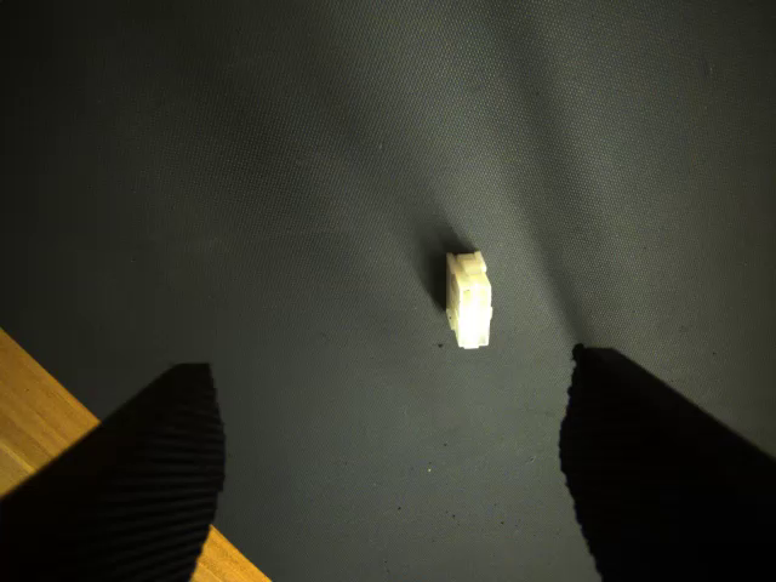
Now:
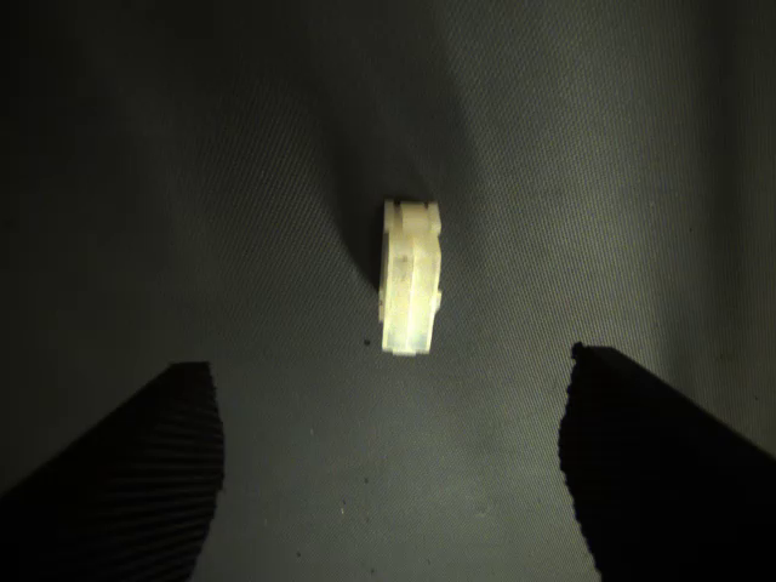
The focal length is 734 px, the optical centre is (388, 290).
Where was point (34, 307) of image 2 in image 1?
[267, 412]
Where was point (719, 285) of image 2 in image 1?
[723, 335]
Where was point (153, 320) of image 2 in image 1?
[343, 410]
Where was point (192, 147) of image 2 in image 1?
[362, 299]
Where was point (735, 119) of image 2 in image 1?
[708, 231]
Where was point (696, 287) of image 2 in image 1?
[707, 339]
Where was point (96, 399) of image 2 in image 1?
[308, 468]
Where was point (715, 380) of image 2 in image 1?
[736, 400]
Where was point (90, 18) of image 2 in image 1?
[299, 236]
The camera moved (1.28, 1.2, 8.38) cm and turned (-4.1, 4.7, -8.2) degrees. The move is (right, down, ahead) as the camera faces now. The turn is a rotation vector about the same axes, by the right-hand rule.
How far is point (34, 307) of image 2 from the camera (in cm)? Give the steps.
In image 1: (267, 412)
Lens distortion: small
Corrected for the turn = (267, 412) rotated by (4.1, -4.7, 8.2) degrees = (193, 337)
Shift in x = 193 − 34 = 159 px
Pixels from centre = 193 − 388 = -195 px
Depth = (focal length × move right − pixels from centre × move ahead) / shift = (734 × 1.28 − (-195) × 8.38) / 159 = (939.52 − (-1634.1)) / 159 = 2573.62 / 159 = 16.2 cm
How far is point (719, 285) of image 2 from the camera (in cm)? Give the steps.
In image 1: (723, 335)
Lens distortion: small
Corrected for the turn = (723, 335) rotated by (4.1, -4.7, 8.2) degrees = (646, 323)
Shift in x = 646 − 719 = -73 px
Pixels from centre = 646 − 388 = 258 px
Depth = (focal length × move right − pixels from centre × move ahead) / shift = (734 × 1.28 − 258 × 8.38) / (-73) = (939.52 − 2162.04) / (-73) = -1222.52 / (-73) = 16.7 cm
